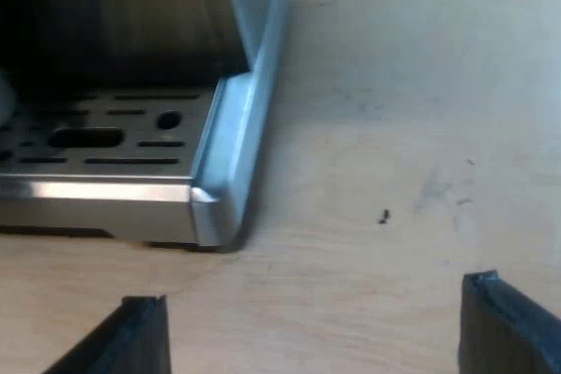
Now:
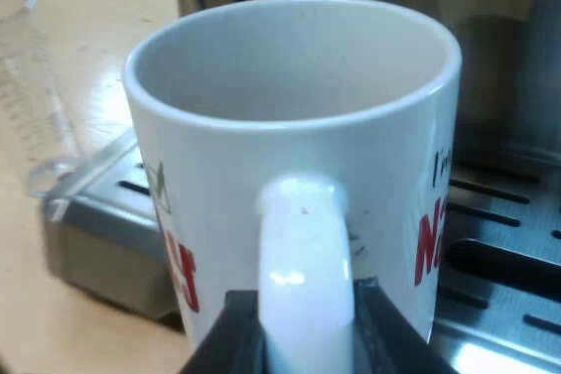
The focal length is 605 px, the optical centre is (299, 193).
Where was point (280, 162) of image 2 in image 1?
out of view
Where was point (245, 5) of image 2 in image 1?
out of view
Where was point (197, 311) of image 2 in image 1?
out of view
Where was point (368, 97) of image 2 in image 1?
out of view
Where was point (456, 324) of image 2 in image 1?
[56, 175]
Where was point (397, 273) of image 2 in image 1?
out of view
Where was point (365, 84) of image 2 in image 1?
out of view
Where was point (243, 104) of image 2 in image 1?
out of view
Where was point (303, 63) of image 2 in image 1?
out of view
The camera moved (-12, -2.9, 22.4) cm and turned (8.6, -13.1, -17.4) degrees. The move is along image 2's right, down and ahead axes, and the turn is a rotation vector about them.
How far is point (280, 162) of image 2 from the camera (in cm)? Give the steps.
Match in image 1: out of view, so can't triangulate
Estimated depth ~ 12.4 cm
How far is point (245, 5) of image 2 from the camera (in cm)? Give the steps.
Match in image 1: out of view, so can't triangulate
Estimated depth ~ 17.5 cm
